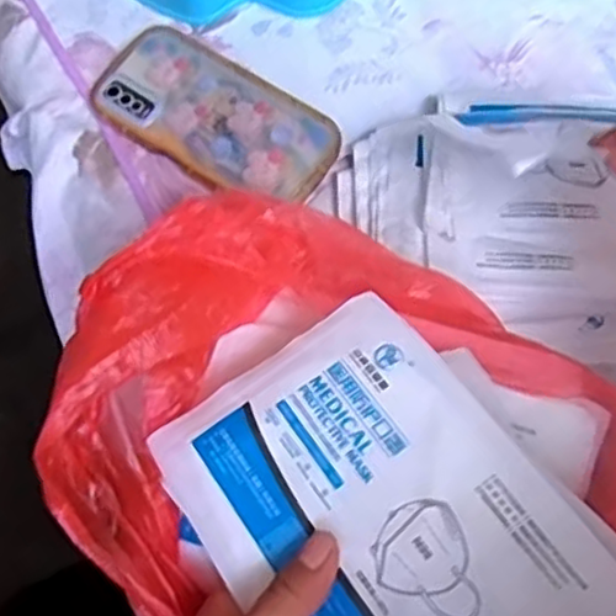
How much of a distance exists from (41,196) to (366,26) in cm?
25.7

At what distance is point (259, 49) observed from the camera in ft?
1.893

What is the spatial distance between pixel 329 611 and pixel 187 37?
409mm

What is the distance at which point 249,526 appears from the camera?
349mm

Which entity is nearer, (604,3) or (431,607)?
(431,607)

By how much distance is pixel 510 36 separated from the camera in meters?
0.575

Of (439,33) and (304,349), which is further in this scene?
(439,33)

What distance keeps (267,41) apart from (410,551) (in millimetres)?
389

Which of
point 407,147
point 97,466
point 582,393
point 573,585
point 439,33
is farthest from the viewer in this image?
point 439,33

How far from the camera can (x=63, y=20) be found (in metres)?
0.594

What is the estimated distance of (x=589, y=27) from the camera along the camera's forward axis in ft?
1.901

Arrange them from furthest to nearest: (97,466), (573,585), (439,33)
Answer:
(439,33) → (97,466) → (573,585)

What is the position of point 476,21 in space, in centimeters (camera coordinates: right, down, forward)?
(11.9, -20.2, 57.9)

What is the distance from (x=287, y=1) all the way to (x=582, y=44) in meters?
0.209

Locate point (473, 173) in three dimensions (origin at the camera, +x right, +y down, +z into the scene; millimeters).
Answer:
(100, -81, 494)

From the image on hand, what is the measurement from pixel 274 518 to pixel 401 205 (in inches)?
9.02

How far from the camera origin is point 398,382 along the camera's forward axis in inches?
14.24

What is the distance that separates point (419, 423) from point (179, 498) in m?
0.111

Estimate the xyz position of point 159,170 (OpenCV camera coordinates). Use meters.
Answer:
(-0.099, -0.092, 0.547)

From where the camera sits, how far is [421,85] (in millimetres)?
568

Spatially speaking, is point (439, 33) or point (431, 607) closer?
point (431, 607)

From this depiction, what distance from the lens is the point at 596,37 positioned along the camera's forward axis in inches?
22.67

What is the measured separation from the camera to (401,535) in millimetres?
334
